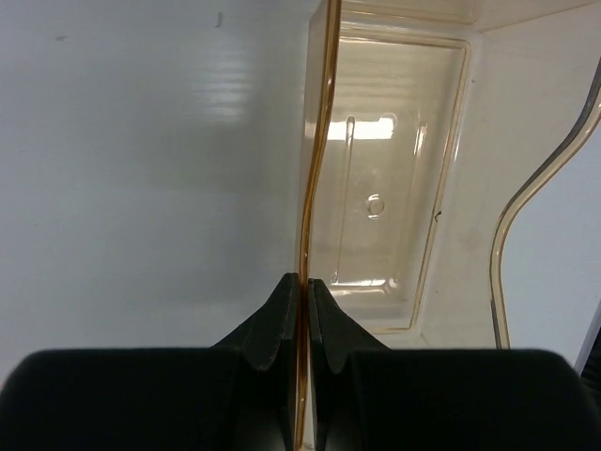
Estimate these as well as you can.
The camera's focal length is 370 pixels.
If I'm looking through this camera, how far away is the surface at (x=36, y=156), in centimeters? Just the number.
16.5
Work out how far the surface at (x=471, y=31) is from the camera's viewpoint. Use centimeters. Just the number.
15.9
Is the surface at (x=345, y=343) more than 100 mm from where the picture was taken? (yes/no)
No.
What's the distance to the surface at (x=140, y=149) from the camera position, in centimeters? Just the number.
16.8
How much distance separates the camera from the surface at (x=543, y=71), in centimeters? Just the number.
17.0
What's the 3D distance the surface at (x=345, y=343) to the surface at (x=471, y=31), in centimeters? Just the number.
15.0
